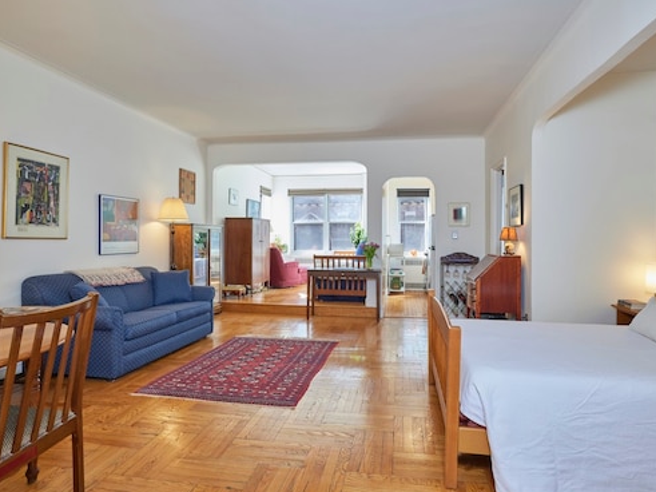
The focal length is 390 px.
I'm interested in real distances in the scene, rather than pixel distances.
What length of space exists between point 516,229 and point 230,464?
3.57 meters

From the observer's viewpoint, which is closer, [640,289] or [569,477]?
[569,477]

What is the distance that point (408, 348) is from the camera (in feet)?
13.7

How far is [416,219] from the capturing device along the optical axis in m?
8.74

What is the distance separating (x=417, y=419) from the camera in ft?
8.24

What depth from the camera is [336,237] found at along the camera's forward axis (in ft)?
32.5

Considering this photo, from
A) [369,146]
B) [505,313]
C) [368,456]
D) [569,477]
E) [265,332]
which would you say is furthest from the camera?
[369,146]

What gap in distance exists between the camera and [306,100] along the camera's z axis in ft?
14.3

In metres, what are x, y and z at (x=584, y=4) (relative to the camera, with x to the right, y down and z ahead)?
(1.69, -1.59, 2.51)

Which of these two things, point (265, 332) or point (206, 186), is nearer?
point (265, 332)

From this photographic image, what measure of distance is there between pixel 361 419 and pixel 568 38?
315 cm

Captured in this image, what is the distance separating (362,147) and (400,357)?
11.3ft

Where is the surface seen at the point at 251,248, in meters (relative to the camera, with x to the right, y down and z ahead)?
(-1.40, 0.04, 7.18)

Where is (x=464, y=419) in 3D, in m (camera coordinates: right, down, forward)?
(0.67, 0.85, 1.87)

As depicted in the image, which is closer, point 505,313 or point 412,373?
point 412,373

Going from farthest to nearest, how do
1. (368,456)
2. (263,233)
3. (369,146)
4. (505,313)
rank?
(263,233), (369,146), (505,313), (368,456)

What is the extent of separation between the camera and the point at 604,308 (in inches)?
138

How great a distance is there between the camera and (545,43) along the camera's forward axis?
3.04 meters

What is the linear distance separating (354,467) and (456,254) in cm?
420

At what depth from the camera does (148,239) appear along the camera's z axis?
5046 mm

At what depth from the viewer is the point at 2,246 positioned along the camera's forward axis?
3.24m

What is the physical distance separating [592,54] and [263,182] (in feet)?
24.8

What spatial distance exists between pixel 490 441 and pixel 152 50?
3.64 meters
